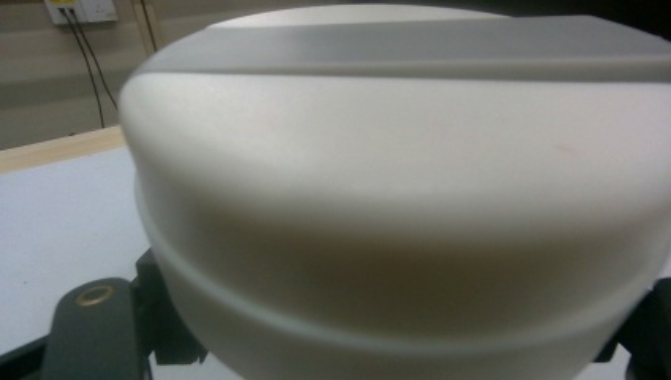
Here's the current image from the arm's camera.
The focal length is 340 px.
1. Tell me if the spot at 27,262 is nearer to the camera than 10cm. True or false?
false
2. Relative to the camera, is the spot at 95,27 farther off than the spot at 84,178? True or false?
true
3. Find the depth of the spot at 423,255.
around 5.5cm
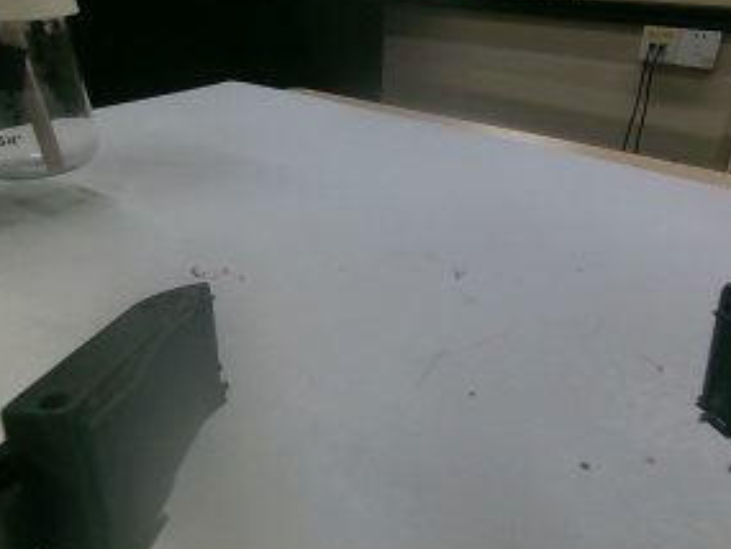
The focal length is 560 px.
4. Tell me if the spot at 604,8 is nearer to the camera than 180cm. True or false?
true
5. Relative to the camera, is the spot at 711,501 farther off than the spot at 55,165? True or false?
false
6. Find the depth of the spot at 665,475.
around 16.8cm
